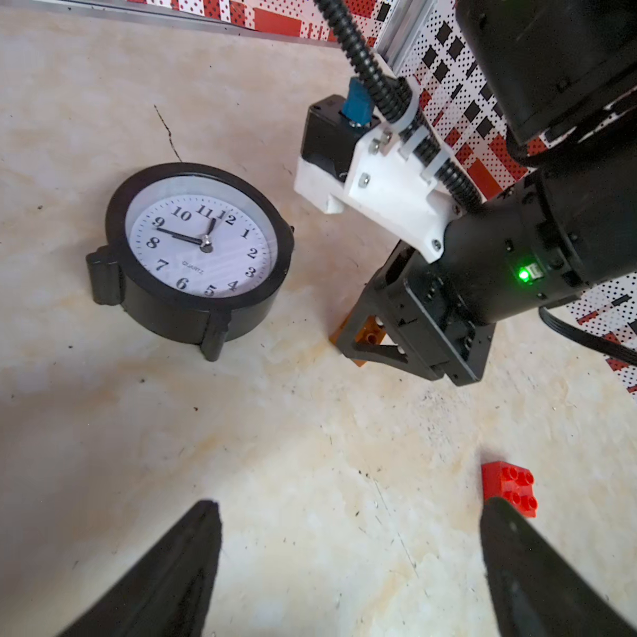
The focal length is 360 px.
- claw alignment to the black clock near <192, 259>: left: 9.5 cm and up: 1.8 cm
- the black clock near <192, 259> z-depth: 21.8 cm
